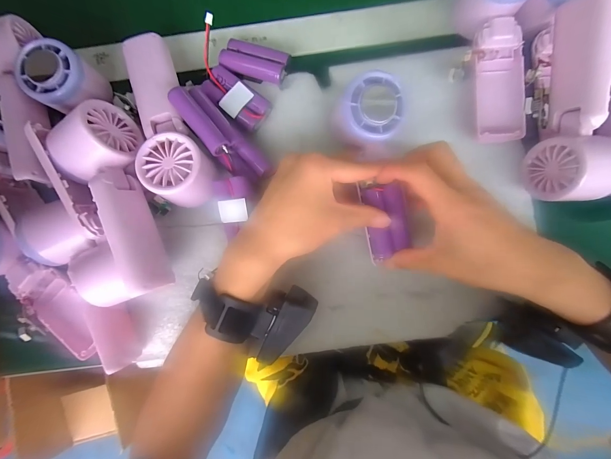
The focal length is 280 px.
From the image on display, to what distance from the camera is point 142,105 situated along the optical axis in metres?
0.263

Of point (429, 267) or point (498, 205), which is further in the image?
point (429, 267)

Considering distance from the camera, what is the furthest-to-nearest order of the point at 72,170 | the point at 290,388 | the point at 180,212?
the point at 290,388 > the point at 180,212 > the point at 72,170

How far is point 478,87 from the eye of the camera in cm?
27.3

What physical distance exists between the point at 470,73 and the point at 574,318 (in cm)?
22.7

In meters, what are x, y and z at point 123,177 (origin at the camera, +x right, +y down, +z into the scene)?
(-0.160, -0.046, 0.250)

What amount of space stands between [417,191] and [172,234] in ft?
0.768

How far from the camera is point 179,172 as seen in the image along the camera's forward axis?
9.34 inches

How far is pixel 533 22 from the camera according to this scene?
0.270 metres

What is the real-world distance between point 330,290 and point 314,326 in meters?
0.038

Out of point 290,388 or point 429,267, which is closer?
point 429,267

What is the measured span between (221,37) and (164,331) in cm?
31.3

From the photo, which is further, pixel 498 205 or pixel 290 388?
pixel 290 388

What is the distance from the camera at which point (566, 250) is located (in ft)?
0.693

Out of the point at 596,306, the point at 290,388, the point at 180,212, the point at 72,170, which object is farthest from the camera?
the point at 290,388

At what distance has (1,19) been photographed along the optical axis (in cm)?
25.7

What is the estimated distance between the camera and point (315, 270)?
0.926 feet

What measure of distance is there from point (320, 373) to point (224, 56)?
388 mm

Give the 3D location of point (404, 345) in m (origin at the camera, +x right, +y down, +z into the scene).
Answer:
(0.124, 0.144, 0.352)

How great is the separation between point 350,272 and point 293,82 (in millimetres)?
205

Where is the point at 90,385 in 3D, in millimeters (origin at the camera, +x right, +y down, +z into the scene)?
(-477, 347, 630)

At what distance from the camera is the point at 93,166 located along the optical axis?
24.1 cm

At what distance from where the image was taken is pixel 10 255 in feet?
0.863
